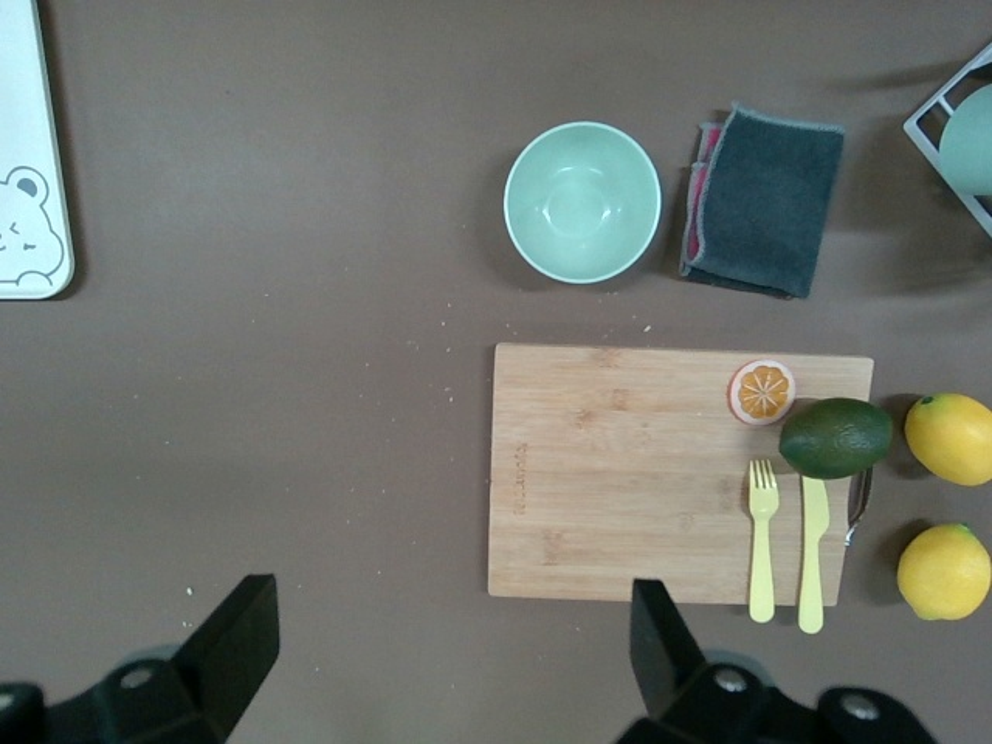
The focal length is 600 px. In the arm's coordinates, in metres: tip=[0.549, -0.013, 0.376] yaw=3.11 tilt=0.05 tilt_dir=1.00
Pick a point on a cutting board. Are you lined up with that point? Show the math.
Cutting board: pixel (622, 450)
Spot straight below the gripper: (494, 374)
Gap right in the picture ~ 0.113 m
Gap up in the picture ~ -0.066 m
Picture right, in the arm's axes = (cos(yaw), sin(yaw)) = (cos(3.11), sin(3.11)) = (-1.000, 0.032)
Picture up, in the arm's axes = (-sin(yaw), cos(yaw)) = (-0.032, -1.000)
Move = gap right * picture right + gap up * picture up = 0.113 * (-1.000, 0.032) + (-0.066) * (-0.032, -1.000) = (-0.111, 0.070) m
New position = tip + move = (0.549, -0.013) + (-0.111, 0.070) = (0.438, 0.057) m
Distance to move = sqrt((-0.111)**2 + 0.070**2) = 0.131 m
Lined up (within 0.02 m)? 0.131 >= 0.02, so no
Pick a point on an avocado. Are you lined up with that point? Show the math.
Avocado: pixel (834, 437)
Spot straight below the gripper: (494, 374)
Gap right in the picture ~ 0.268 m
Gap up in the picture ~ -0.040 m
Picture right, in the arm's axes = (cos(yaw), sin(yaw)) = (cos(3.11), sin(3.11)) = (-1.000, 0.032)
Picture up, in the arm's axes = (-sin(yaw), cos(yaw)) = (-0.032, -1.000)
Move = gap right * picture right + gap up * picture up = 0.268 * (-1.000, 0.032) + (-0.040) * (-0.032, -1.000) = (-0.267, 0.049) m
New position = tip + move = (0.549, -0.013) + (-0.267, 0.049) = (0.282, 0.036) m
Distance to move = sqrt((-0.267)**2 + 0.049**2) = 0.271 m
Lined up (within 0.02 m)? 0.271 >= 0.02, so no
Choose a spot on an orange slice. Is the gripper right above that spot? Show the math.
Orange slice: pixel (763, 386)
Spot straight below the gripper: (494, 374)
Gap right in the picture ~ 0.231 m
Gap up in the picture ~ -0.009 m
Picture right, in the arm's axes = (cos(yaw), sin(yaw)) = (cos(3.11), sin(3.11)) = (-1.000, 0.032)
Picture up, in the arm's axes = (-sin(yaw), cos(yaw)) = (-0.032, -1.000)
Move = gap right * picture right + gap up * picture up = 0.231 * (-1.000, 0.032) + (-0.009) * (-0.032, -1.000) = (-0.231, 0.016) m
New position = tip + move = (0.549, -0.013) + (-0.231, 0.016) = (0.318, 0.003) m
Distance to move = sqrt((-0.231)**2 + 0.016**2) = 0.232 m
Lined up (within 0.02 m)? 0.232 >= 0.02, so no
